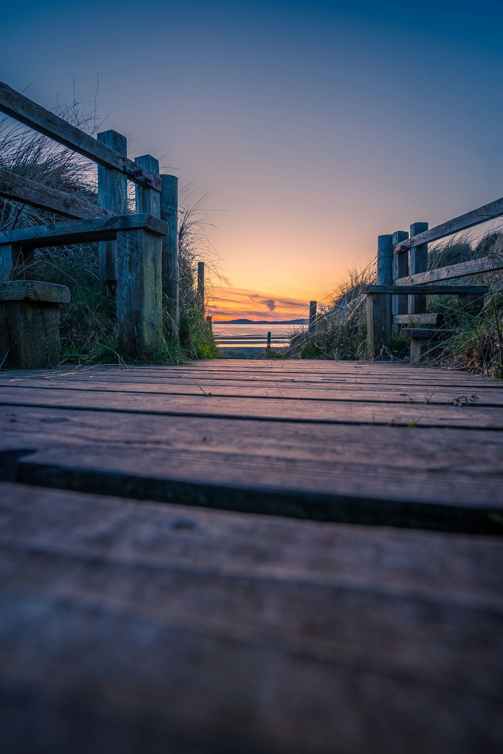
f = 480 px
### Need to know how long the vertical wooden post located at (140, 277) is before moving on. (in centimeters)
Roughly 105cm at its longest.

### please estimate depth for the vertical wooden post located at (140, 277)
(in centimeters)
The depth is 244cm.

